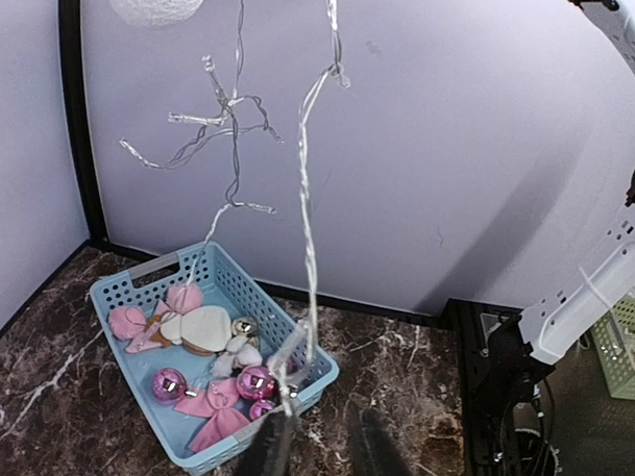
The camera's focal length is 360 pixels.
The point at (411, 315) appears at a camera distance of 0.64m.
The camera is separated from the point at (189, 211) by 0.62m.
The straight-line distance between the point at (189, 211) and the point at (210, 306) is 0.20m.
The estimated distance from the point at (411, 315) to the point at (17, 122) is 0.76m.
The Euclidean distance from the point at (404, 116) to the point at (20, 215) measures 0.63m.
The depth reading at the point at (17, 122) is 0.40m.
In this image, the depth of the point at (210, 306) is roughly 0.50m.
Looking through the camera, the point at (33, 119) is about 0.44m away.
